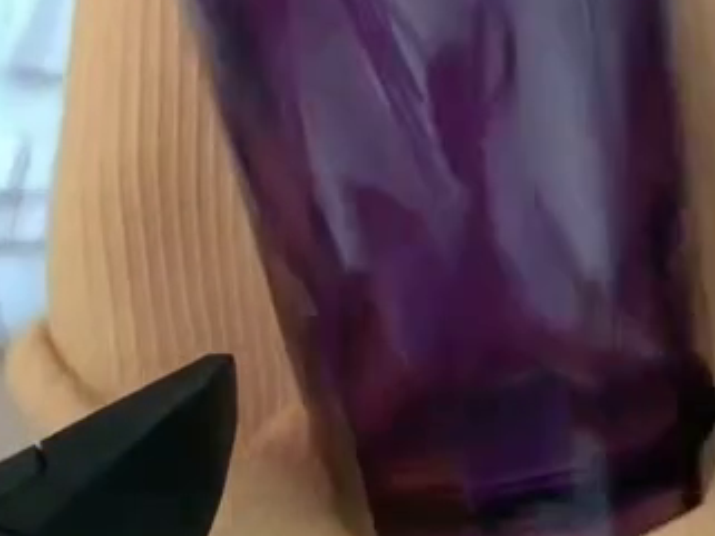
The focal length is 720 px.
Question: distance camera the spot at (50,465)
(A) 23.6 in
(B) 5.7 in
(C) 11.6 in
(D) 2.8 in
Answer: D

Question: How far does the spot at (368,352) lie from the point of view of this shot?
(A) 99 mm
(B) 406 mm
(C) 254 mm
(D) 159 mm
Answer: A

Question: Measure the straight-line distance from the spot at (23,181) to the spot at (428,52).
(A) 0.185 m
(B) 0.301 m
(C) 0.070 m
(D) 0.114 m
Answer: D

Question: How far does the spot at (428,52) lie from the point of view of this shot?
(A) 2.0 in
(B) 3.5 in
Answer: B

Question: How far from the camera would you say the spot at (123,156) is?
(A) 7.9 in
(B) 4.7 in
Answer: B

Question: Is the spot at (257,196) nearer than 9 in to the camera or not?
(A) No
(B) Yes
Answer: B

